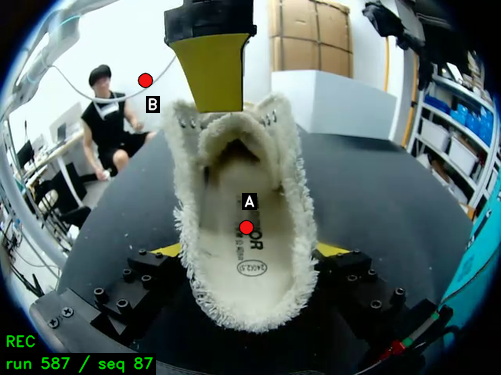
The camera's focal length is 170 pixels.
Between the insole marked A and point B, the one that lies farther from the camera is point B.
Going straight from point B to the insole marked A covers 1.697 meters.
